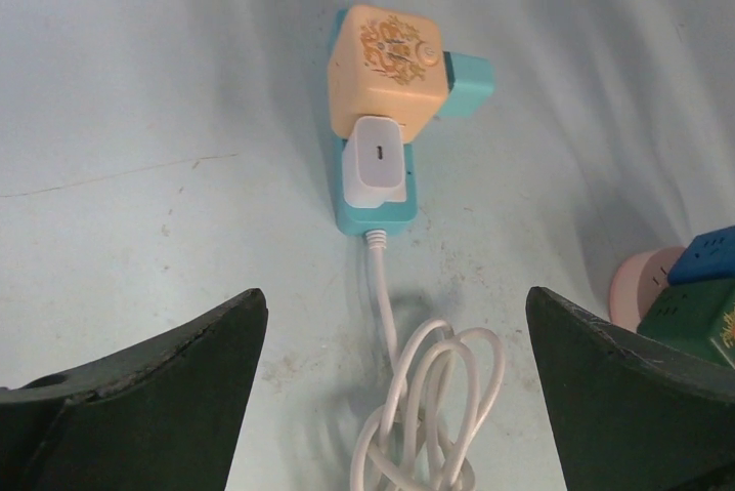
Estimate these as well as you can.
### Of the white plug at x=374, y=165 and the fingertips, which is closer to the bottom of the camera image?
The fingertips are closer to the bottom edge than the white plug at x=374, y=165.

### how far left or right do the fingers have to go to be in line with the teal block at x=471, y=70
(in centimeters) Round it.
Best guess: 5 centimeters right.

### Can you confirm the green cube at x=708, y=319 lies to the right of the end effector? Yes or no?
yes

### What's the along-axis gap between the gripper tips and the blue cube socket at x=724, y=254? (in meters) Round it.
Approx. 0.11 meters.

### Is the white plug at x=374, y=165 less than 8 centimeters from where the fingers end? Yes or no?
no

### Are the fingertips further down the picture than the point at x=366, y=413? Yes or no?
No.

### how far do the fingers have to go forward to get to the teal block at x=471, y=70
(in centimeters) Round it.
Roughly 18 centimeters.

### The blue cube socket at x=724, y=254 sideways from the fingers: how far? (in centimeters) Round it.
That's 23 centimeters right.

